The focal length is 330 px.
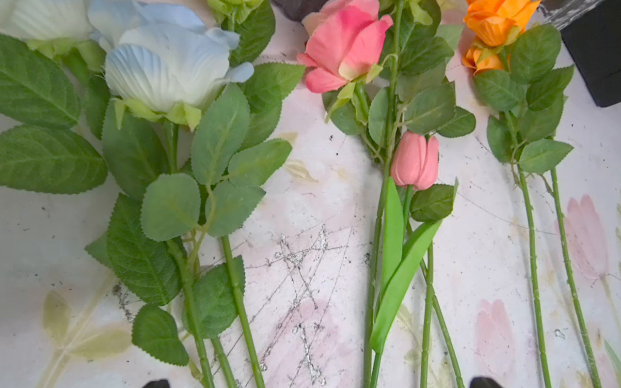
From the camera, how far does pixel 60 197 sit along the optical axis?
0.19m

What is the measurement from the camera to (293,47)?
0.28 meters

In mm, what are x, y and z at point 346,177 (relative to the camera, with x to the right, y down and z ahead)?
(30, -12, 273)

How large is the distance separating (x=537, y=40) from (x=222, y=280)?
13.53 inches

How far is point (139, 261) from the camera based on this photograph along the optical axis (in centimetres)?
18.1

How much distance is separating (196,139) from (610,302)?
0.51 m

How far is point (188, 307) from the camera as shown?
0.626ft

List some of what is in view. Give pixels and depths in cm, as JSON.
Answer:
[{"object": "pink roses", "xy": [344, 38], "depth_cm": 24.0}, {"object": "pale-blue roses", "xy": [167, 62], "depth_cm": 16.4}]

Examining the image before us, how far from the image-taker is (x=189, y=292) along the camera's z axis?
0.19 metres

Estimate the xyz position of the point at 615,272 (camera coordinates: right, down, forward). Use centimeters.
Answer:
(39.8, 9.7, 40.9)

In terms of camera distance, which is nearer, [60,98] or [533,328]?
[60,98]

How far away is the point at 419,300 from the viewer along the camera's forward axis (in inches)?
10.84

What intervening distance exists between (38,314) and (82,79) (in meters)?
0.12

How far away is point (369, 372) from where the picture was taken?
0.24m

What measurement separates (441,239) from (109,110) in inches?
10.76

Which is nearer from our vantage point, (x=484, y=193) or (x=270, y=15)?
(x=270, y=15)

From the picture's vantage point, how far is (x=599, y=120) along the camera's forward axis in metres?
0.48

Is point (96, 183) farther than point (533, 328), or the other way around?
point (533, 328)
